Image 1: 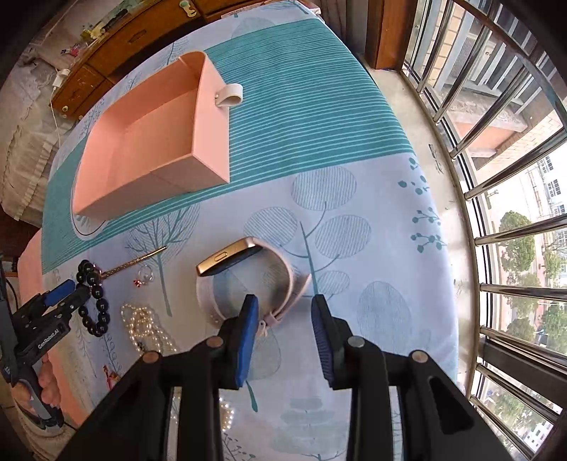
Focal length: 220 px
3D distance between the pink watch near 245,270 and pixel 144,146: 18 cm.
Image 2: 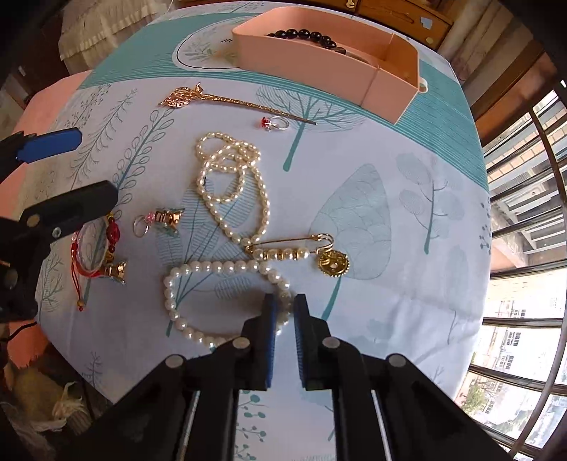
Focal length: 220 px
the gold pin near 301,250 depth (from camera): 13 cm.
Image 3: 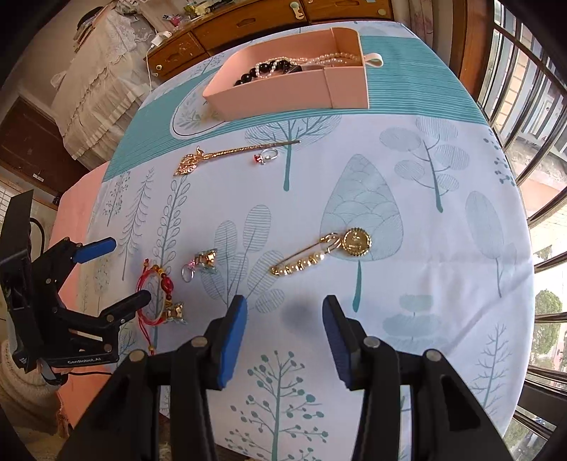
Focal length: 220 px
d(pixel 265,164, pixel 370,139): 10 cm.
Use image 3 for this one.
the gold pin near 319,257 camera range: 15 cm.
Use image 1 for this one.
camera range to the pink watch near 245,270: 15 cm.
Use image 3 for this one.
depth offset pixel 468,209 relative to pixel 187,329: -5 cm.
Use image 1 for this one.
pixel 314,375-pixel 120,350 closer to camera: Pixel 314,375.
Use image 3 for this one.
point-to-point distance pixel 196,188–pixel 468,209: 25 cm.
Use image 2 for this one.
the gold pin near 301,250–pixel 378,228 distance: 6 cm.
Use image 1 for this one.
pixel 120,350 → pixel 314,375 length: 21 cm.
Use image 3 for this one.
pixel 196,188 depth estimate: 21 cm.
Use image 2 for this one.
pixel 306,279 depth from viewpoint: 13 cm.
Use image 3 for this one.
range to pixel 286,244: 16 cm.
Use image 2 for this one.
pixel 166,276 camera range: 13 cm.
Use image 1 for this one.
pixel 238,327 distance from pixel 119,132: 28 cm.
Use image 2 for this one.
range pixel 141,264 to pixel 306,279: 12 cm.
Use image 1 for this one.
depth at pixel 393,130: 13 cm.
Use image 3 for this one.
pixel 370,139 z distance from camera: 16 cm.
